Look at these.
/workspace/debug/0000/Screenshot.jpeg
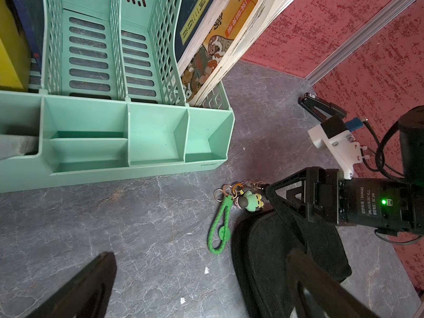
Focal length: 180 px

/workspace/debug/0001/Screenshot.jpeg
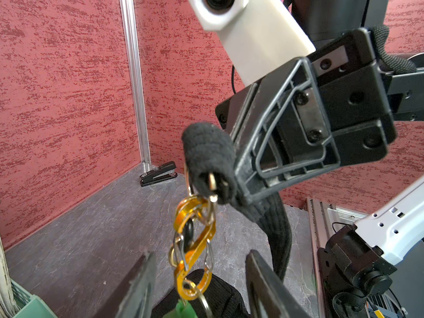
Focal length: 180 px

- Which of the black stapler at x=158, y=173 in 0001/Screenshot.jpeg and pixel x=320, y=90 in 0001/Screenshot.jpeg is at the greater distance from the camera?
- the black stapler at x=158, y=173 in 0001/Screenshot.jpeg
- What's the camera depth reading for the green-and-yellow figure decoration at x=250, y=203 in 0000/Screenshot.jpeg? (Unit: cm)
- 32.9 cm
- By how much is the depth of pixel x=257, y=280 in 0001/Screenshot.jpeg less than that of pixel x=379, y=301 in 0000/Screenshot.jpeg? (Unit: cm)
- 35.1 cm
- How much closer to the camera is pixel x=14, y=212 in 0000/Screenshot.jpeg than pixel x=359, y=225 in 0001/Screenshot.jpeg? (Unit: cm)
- 16.8 cm
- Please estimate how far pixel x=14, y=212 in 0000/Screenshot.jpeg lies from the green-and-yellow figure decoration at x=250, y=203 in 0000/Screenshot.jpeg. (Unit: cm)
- 32.5 cm
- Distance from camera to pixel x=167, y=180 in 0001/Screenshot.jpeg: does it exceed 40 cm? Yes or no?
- yes
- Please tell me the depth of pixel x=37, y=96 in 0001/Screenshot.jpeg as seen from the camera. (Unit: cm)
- 44.1 cm
